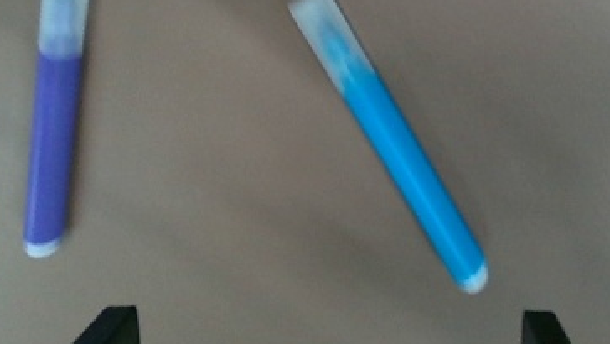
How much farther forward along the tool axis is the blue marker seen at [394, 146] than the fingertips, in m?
0.080 m
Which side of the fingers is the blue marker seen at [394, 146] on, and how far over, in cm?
right by 1.7 cm
